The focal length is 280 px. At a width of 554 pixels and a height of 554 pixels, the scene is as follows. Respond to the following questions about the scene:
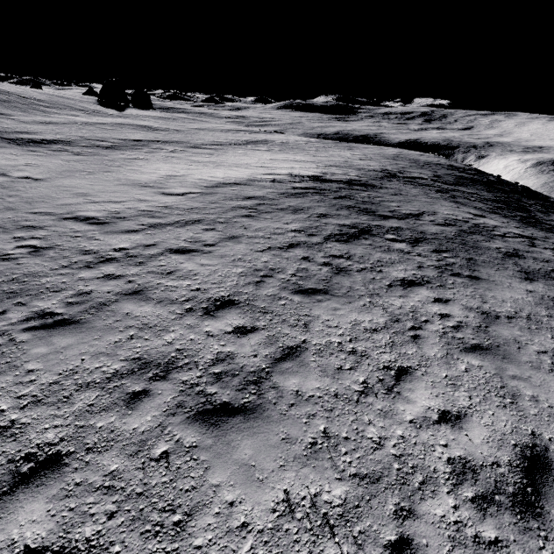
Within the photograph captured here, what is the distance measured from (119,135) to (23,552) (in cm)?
3598

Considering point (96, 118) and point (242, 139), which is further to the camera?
point (96, 118)

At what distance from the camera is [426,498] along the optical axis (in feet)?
12.1

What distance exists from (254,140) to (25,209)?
3214 centimetres

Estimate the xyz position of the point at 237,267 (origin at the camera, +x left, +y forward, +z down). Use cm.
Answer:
(119, 840, -28)

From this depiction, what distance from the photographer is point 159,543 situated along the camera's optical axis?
122 inches

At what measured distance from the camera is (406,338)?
6.43 meters

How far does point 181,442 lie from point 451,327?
6553 millimetres

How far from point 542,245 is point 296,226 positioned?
13.7m

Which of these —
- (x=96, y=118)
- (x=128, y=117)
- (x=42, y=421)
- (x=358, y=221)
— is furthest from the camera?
(x=128, y=117)

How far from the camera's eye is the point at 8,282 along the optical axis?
6938mm

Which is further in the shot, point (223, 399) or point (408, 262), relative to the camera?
point (408, 262)

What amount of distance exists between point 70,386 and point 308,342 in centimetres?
434

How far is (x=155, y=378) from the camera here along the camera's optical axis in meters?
4.90

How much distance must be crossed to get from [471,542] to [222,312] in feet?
17.6

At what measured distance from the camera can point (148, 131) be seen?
1469 inches

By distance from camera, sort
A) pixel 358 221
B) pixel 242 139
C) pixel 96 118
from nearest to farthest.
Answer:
pixel 358 221, pixel 242 139, pixel 96 118

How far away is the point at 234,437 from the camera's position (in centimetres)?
416

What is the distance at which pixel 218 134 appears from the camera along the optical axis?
4187cm

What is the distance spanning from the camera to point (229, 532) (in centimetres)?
324

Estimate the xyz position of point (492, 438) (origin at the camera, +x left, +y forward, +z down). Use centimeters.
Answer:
(-345, 450, 259)

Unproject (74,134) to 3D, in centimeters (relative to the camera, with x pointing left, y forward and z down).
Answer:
(1979, 2748, -1396)

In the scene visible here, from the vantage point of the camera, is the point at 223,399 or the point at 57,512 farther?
the point at 223,399
